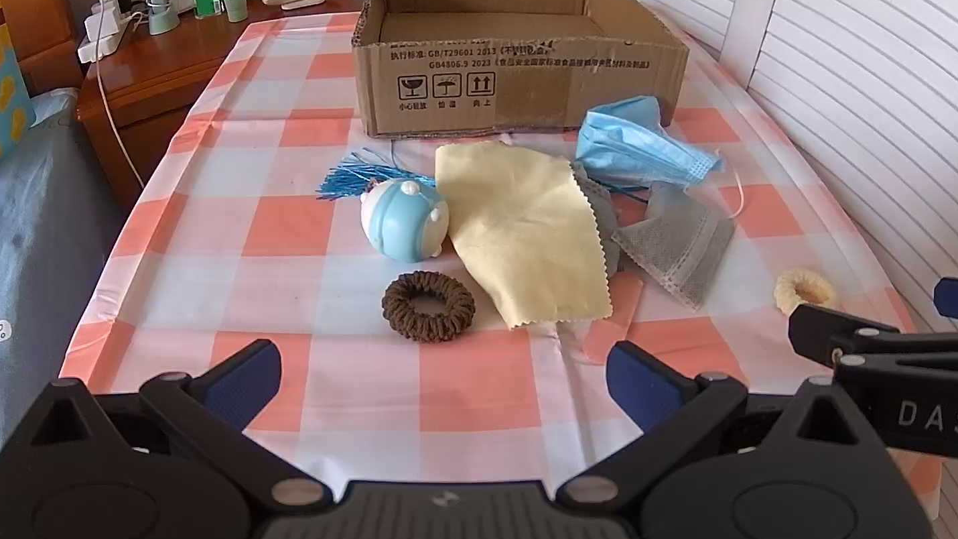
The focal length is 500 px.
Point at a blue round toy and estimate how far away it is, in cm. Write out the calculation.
Pixel: (405, 219)
Edges: (360, 220), (447, 220)
Span in pixels = 447 - 360 = 87 px
True span ≈ 4.6 cm
Depth = focal length · true span / span in pixels = 500 · 4.6 / 87 = 26.4 cm
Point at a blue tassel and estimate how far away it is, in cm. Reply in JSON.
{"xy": [350, 179], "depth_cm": 33.3}
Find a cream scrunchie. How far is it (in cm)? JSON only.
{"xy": [804, 289], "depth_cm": 24.9}
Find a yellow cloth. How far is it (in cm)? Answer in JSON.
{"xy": [522, 232], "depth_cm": 26.0}
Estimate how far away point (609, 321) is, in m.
0.25
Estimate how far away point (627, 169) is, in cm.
31.6
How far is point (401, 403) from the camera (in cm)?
21.9
